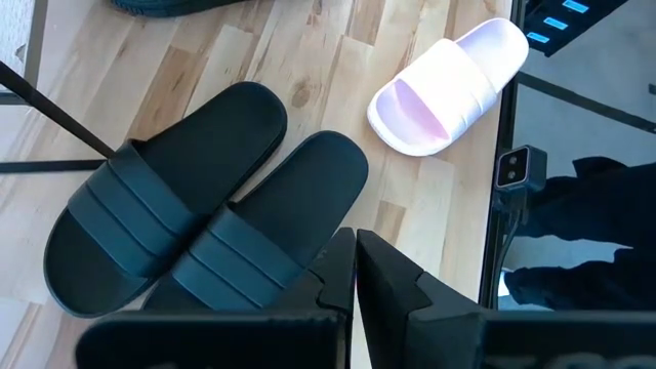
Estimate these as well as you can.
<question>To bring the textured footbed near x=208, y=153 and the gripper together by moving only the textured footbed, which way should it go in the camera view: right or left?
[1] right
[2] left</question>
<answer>[1]</answer>
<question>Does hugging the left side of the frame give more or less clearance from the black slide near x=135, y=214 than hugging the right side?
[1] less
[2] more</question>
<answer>[1]</answer>
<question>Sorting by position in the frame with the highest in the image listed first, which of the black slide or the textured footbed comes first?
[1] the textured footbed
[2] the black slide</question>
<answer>[1]</answer>
